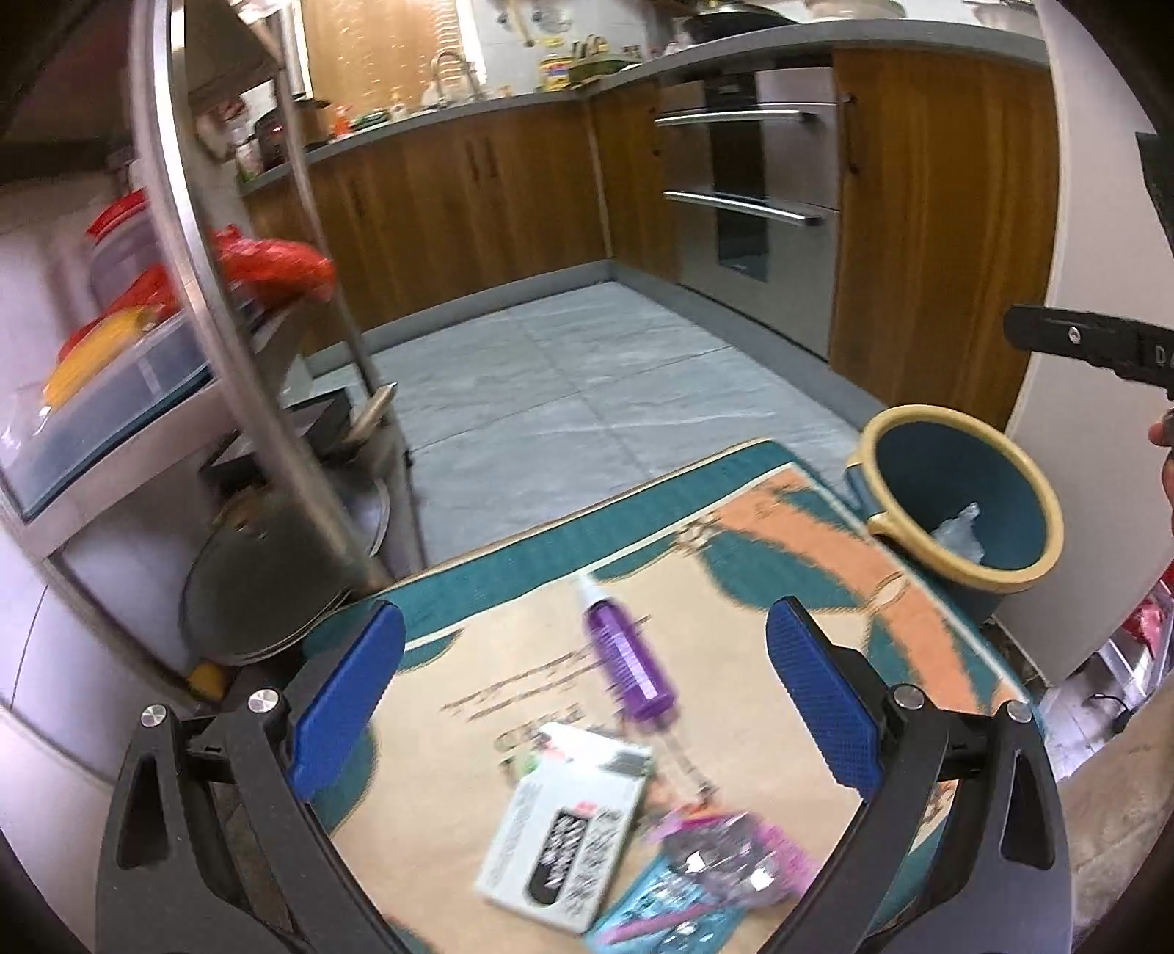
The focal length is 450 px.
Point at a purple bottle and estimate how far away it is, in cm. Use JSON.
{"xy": [646, 693], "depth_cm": 26.1}
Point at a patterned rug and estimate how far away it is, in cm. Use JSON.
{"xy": [698, 551], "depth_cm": 36.5}
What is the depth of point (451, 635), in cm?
33.5
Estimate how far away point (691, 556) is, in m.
0.36
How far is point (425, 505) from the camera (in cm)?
81.8
